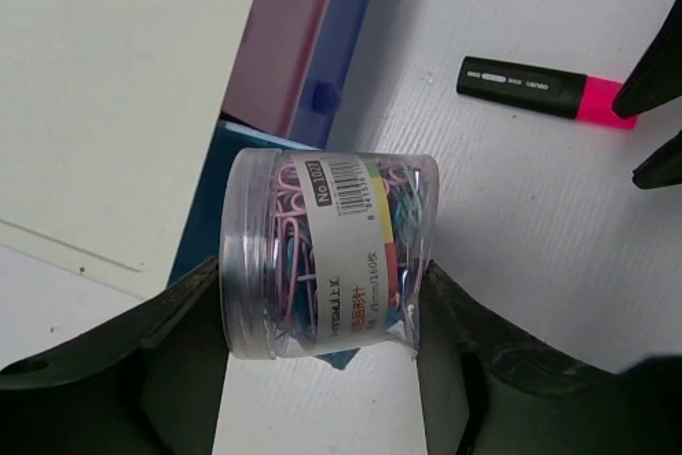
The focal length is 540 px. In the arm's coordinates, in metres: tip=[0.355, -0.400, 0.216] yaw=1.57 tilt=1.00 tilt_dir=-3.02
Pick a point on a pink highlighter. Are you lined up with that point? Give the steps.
Pink highlighter: pixel (560, 94)
Spot straight below the gripper: (323, 270)
Error right in the image ≈ 0.099 m
Error up in the image ≈ 0.101 m
Image right, in the arm's axes = (cos(yaw), sin(yaw)) = (cos(1.57), sin(1.57)) = (0.001, 1.000)
Image up, in the arm's axes = (-sin(yaw), cos(yaw)) = (-1.000, 0.001)
Move = error right × image right + error up × image up = 0.099 × (0.001, 1.000) + 0.101 × (-1.000, 0.001) = (-0.101, 0.099) m
New position = tip + move = (0.355, -0.400) + (-0.101, 0.099) = (0.254, -0.301) m
Length of the move = √((-0.101)² + 0.099²) = 0.141 m
Lined up (within 0.02 m)? 0.141 ≥ 0.02, so no
